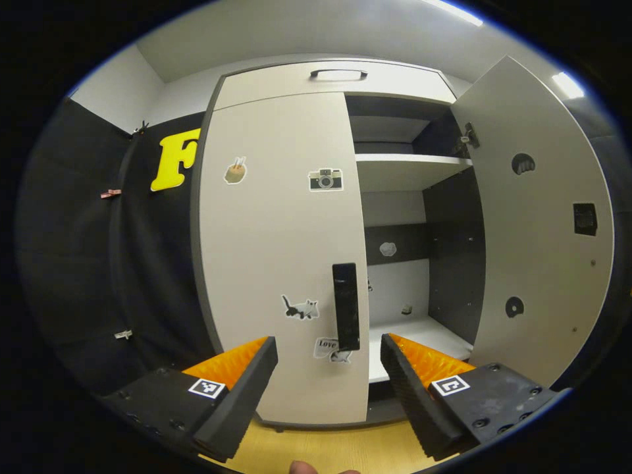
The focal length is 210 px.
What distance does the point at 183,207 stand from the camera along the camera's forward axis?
2.338 feet

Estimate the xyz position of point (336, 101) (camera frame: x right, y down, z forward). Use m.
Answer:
(0.033, -0.268, 0.296)

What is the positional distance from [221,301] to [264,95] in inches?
16.54

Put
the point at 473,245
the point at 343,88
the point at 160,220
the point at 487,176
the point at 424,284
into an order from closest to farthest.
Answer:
the point at 487,176 < the point at 343,88 < the point at 473,245 < the point at 424,284 < the point at 160,220

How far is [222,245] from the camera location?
0.30 m

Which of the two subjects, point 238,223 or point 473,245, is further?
point 473,245

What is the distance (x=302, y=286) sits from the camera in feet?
0.95

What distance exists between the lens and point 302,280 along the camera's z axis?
0.29m

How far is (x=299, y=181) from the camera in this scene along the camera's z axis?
0.29 meters

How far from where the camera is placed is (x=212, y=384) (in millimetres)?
65

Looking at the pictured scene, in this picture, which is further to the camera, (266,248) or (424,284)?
(424,284)

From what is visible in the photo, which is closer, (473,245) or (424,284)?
(473,245)

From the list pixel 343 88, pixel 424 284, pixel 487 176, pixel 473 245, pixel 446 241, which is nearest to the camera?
pixel 487 176

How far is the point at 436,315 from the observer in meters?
0.51

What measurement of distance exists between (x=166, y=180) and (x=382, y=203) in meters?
0.86

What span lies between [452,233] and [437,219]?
0.266 ft

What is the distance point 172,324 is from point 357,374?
822 millimetres

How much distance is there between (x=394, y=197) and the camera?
57.1cm

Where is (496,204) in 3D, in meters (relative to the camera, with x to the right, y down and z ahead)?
(0.295, -0.063, 0.249)

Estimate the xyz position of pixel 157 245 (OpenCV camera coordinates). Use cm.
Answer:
(-65.8, 3.5, 69.1)

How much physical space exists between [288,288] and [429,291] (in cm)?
48.9

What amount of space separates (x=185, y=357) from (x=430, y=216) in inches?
46.58

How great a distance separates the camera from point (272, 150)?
0.30 meters
